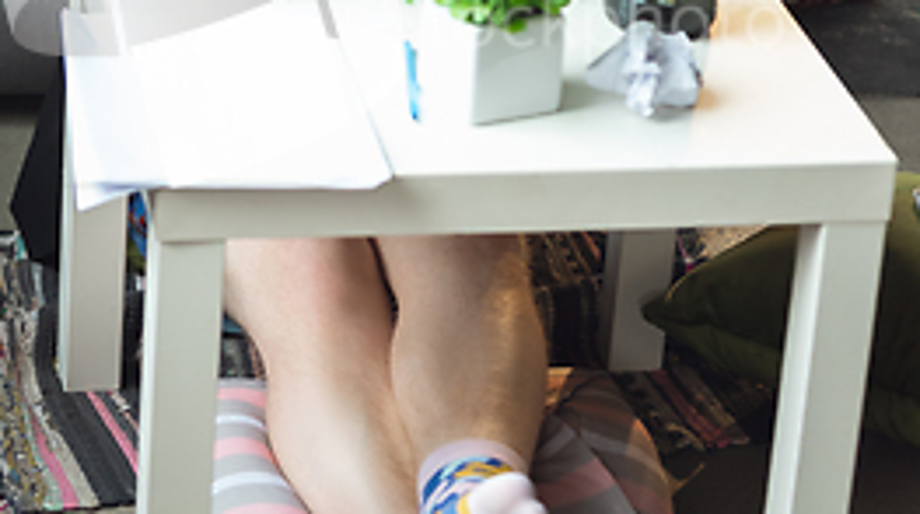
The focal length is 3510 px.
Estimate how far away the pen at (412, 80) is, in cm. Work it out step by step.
Edge pixels: (409, 40), (416, 121)
Real size parallel to the image plane ≈ 6.3 cm
Apparent size = √((416 − 409)² + (121 − 40)²) = 81 px
Distance = focal length × real size ÷ apparent size = 3510 × 6.3 ÷ 81 = 273.0 cm
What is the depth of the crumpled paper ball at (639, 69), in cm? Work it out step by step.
Edge pixels: (599, 56), (695, 104)
Real size parallel to the image plane ≈ 8.3 cm
Apparent size = √((695 − 599)² + (104 − 56)²) = 107 px
Distance = focal length × real size ÷ apparent size = 3510 × 8.3 ÷ 107 = 272.3 cm
